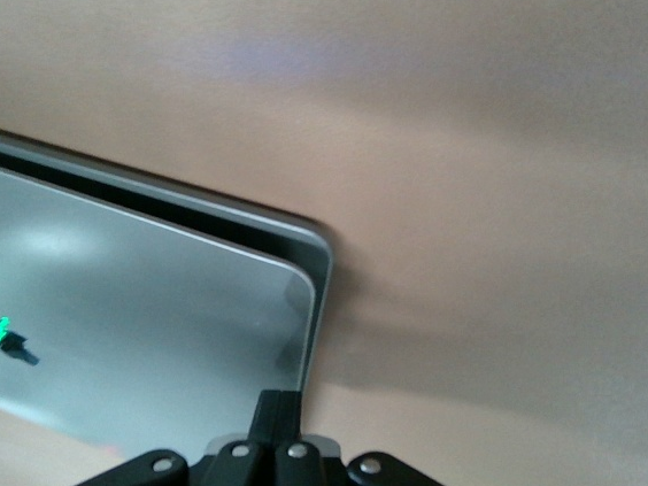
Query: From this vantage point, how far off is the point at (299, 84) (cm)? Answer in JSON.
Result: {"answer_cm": 12.3}
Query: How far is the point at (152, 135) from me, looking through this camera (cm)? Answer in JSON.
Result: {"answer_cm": 14.5}
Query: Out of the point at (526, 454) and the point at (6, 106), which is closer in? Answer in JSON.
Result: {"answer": "point at (6, 106)"}
